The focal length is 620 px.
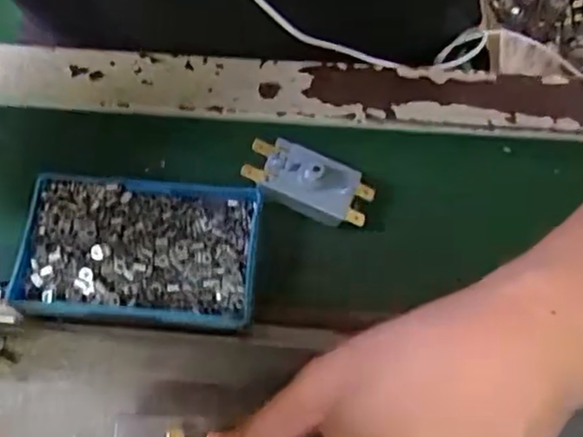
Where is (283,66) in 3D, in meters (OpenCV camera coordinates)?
(-0.005, -0.087, 0.356)

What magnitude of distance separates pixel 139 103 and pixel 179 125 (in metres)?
0.03

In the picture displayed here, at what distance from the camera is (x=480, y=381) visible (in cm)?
18.5

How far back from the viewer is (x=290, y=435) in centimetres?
20.6

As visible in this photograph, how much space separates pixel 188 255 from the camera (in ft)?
1.04

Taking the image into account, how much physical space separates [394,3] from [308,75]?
4.95 inches

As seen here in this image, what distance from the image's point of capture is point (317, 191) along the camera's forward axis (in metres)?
0.31

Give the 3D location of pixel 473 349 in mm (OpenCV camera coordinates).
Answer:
(55, 40, 189)

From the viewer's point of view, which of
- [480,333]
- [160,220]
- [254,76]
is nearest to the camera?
[480,333]

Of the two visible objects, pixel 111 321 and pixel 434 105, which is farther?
pixel 434 105

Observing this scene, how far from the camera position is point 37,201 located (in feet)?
1.01

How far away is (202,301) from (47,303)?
7.4cm

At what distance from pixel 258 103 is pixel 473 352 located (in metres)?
0.21

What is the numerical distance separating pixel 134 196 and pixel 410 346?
176 millimetres

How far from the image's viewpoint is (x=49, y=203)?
309 millimetres

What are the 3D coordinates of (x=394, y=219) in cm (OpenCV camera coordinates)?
(6.1, 0.1, 37.1)

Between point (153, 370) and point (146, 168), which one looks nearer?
point (153, 370)

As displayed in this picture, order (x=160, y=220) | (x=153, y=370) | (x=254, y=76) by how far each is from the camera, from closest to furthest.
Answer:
1. (x=153, y=370)
2. (x=160, y=220)
3. (x=254, y=76)

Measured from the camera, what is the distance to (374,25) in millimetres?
447

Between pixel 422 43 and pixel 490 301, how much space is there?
273mm

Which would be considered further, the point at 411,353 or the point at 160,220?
the point at 160,220

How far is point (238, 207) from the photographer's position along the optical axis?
1.058 ft

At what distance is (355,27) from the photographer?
45.4 centimetres
